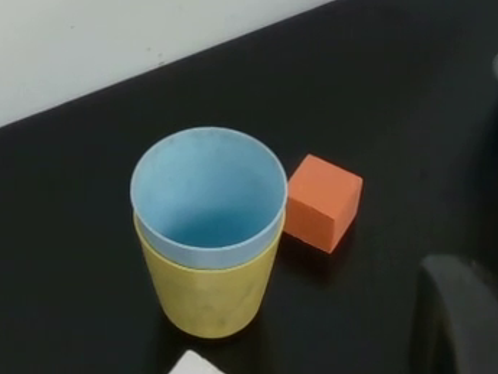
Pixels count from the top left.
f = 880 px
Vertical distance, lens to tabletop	0.44 meters
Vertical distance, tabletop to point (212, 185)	0.08 meters
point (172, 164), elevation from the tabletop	0.10 meters
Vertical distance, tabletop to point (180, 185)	0.09 meters
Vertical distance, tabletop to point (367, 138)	0.00 meters
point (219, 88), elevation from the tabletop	0.00 meters
